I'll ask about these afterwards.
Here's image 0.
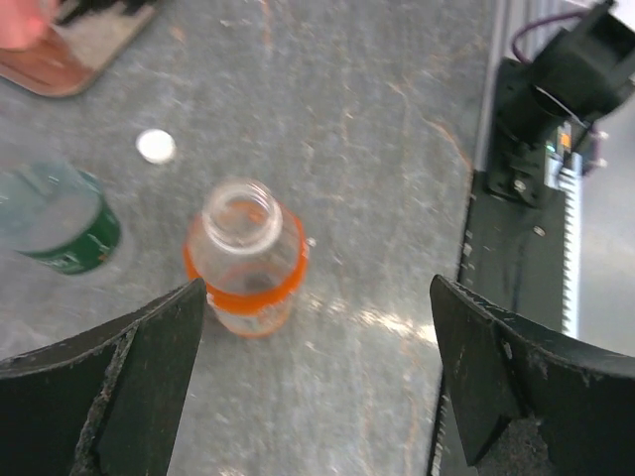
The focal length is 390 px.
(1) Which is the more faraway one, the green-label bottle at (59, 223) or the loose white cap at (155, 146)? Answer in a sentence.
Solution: My answer is the loose white cap.
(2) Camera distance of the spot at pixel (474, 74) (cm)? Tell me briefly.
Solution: Somewhere near 48.9 cm.
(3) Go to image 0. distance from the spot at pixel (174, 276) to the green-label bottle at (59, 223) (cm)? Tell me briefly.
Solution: Estimated: 13.1 cm.
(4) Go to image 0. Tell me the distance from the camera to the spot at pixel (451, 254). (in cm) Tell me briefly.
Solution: Roughly 40.2 cm.
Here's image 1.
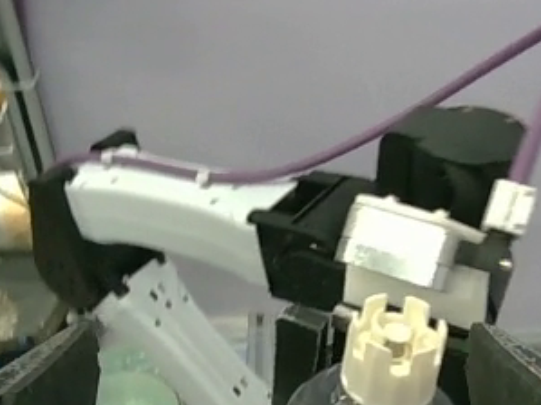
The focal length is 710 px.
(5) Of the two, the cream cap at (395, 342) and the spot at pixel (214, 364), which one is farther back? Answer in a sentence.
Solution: The spot at pixel (214, 364) is deeper.
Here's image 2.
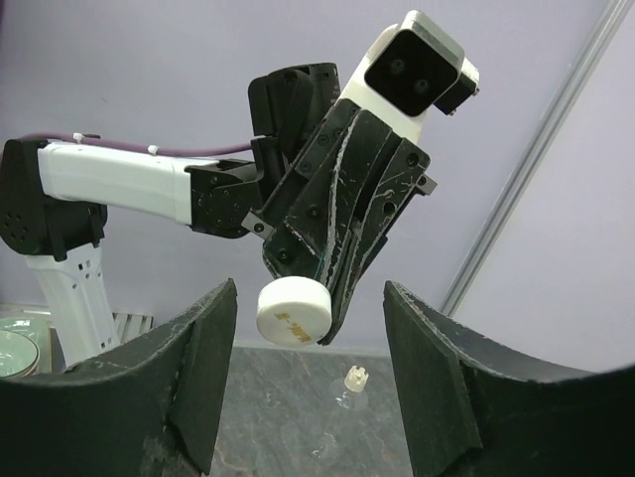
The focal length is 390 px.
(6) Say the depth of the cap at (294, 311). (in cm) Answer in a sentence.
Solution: The camera is 14.6 cm from the cap at (294, 311).
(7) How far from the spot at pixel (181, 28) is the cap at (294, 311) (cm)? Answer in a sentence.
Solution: My estimate is 62.2 cm.
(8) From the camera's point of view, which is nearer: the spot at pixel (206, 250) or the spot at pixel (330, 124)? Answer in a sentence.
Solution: The spot at pixel (330, 124) sits closer.
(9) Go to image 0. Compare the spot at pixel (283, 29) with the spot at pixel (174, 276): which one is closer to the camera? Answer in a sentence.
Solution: The spot at pixel (174, 276) is closer to the camera.
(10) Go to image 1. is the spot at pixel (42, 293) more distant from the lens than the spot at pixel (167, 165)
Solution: Yep.
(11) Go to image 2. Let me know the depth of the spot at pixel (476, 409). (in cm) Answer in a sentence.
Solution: It's 6.6 cm away.
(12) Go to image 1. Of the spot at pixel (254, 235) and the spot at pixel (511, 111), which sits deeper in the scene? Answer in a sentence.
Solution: The spot at pixel (511, 111) is the farther one.
